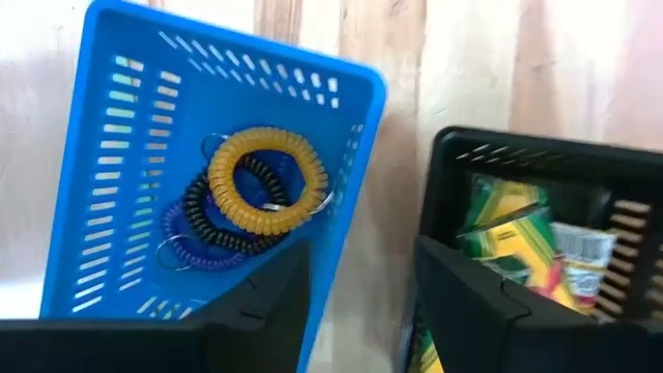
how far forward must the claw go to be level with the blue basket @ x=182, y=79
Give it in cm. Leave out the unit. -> 8
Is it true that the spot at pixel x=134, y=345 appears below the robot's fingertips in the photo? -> yes
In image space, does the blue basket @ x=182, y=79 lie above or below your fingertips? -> above
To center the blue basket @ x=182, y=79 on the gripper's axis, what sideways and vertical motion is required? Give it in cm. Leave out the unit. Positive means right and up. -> [-9, 5]
